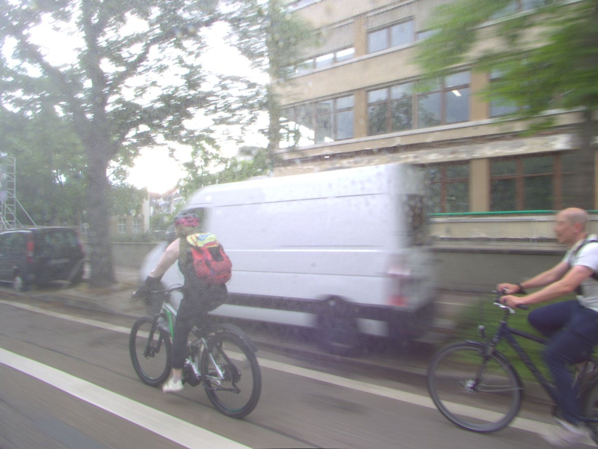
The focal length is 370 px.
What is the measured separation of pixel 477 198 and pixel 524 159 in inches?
101

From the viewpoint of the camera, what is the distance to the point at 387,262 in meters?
4.49

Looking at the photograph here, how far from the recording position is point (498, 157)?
16.4 meters

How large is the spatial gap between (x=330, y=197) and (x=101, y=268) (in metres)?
6.99

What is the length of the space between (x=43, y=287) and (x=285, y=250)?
9.35 m

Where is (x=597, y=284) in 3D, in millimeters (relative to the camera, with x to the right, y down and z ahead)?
(1897, 367, 2312)

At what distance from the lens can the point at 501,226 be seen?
52.6 ft

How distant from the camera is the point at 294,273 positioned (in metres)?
5.19

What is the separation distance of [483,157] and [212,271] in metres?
16.5

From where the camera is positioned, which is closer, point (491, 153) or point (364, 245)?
point (364, 245)

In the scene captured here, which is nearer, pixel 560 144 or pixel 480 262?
pixel 480 262

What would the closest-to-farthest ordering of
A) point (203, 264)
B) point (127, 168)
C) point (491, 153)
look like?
point (203, 264) < point (491, 153) < point (127, 168)

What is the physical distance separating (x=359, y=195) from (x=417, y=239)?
0.90 metres

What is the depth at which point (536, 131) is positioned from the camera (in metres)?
7.22

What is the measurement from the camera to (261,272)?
5.47 m

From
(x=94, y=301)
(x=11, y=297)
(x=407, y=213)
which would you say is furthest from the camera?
(x=11, y=297)

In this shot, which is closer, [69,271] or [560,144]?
[69,271]

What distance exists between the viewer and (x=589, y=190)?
4167 mm

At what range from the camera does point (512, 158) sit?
1609cm

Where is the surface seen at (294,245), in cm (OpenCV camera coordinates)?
(-6, 28, 523)

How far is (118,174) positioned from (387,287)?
44938 mm

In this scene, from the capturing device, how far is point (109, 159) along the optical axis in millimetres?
9425

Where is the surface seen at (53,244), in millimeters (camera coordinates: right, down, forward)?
(-7689, 614, 11561)
